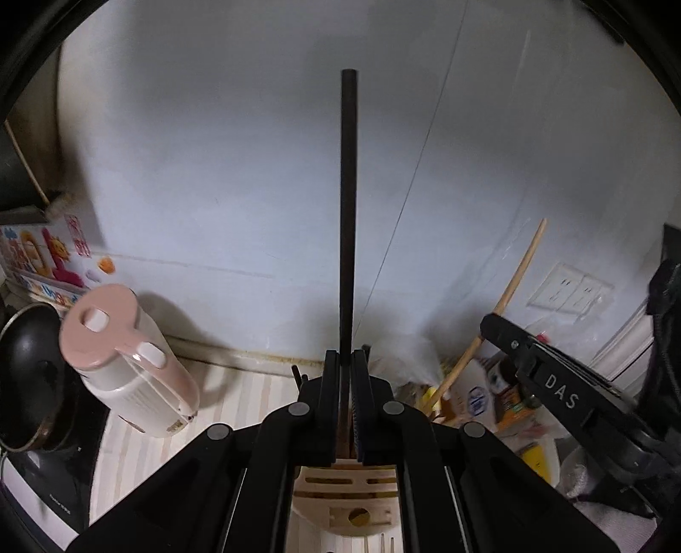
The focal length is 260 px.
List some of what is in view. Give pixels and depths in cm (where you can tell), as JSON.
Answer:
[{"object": "pink-lidded kettle", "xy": [128, 362], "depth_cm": 19.6}, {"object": "dark pan", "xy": [30, 374]}, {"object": "striped desk", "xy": [238, 400], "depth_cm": 38.3}, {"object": "single black chopstick", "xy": [348, 213]}, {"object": "pale tiled wall", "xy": [213, 179], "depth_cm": 20.4}, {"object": "beige utensil holder", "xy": [347, 506], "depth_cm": 16.1}]

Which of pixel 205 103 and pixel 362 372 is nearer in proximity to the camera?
pixel 362 372

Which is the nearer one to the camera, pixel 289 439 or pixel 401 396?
pixel 289 439

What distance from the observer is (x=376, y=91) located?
153 mm

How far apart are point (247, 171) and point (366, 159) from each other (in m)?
0.103

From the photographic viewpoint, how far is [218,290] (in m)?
0.308

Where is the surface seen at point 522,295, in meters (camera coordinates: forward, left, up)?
(0.308, -0.256, -0.008)

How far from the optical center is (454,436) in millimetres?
65

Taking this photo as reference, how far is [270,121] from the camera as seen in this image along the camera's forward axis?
0.560ft

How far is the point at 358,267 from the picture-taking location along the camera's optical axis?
11.02 inches

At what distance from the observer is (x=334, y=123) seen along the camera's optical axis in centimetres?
17.4

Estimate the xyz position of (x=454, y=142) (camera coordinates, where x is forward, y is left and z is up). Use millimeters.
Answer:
(178, -94, 123)

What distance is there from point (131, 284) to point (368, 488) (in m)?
0.407

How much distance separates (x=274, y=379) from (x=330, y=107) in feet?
1.356

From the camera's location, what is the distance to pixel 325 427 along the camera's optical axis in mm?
72

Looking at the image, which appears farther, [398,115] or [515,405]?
[515,405]

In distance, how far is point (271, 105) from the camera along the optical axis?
160 millimetres

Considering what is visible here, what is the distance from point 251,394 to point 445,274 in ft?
1.163
